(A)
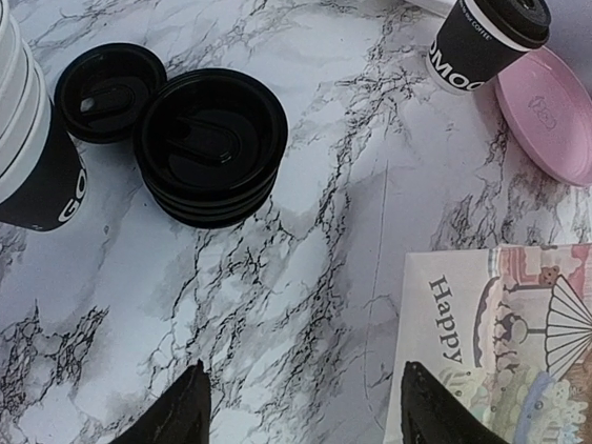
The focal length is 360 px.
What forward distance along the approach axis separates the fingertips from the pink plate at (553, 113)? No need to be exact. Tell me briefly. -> 0.31 m in the pointing direction.
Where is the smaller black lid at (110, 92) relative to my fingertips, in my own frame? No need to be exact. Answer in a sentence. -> That's 0.15 m to the left, 0.06 m up and 0.20 m forward.
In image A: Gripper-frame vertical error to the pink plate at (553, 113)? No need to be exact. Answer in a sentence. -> Offset is 0.04 m up.
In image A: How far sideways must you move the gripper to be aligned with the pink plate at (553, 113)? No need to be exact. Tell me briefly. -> 0.31 m to the right or so.
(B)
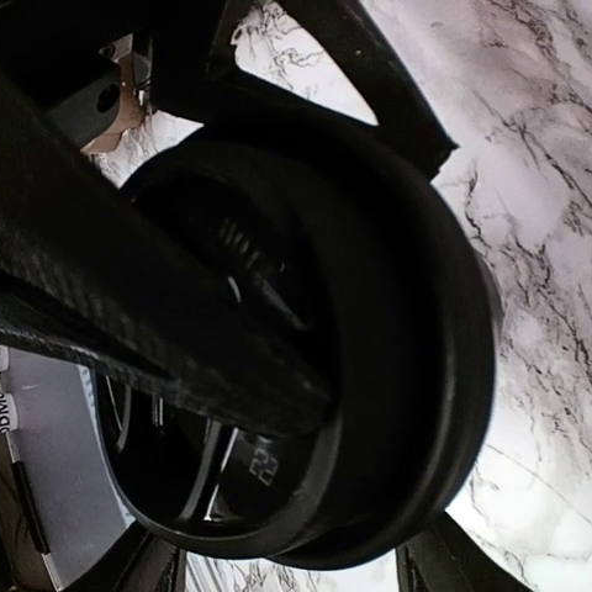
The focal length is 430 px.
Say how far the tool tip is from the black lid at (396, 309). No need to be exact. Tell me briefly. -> Around 0.07 m, I'd say.
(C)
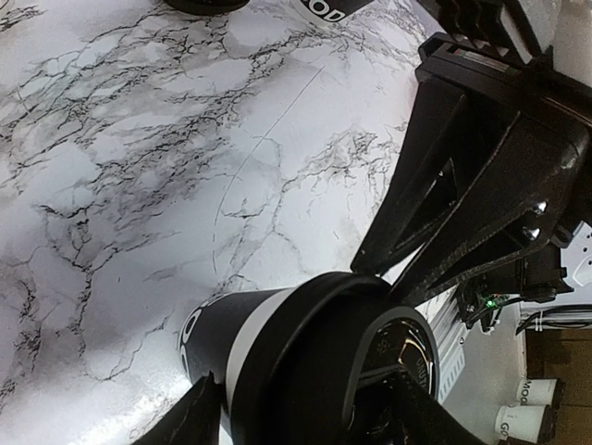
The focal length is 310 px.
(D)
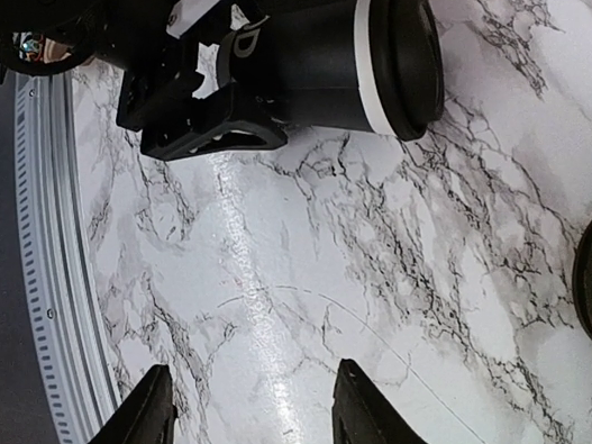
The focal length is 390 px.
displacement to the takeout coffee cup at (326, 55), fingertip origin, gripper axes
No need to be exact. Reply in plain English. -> 0.03 m to the right, 0.07 m up and 0.11 m forward in the gripper frame.
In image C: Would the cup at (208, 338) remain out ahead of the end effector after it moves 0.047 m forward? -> No.
